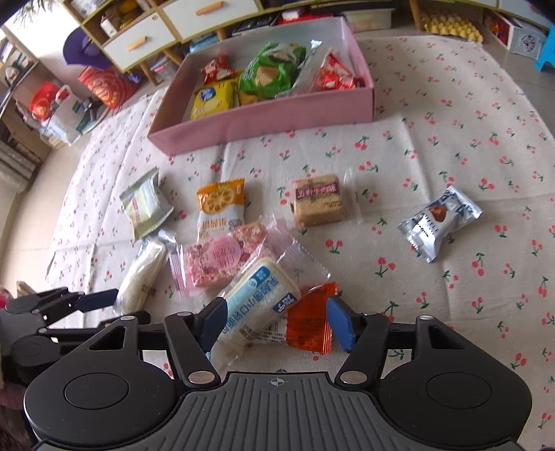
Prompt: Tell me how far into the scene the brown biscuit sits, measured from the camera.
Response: 19.4 centimeters.

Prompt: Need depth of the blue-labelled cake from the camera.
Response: 17.0 centimeters.

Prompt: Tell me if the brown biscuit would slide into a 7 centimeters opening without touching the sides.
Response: Yes.

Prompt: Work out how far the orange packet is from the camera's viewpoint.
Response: 17.0 centimeters.

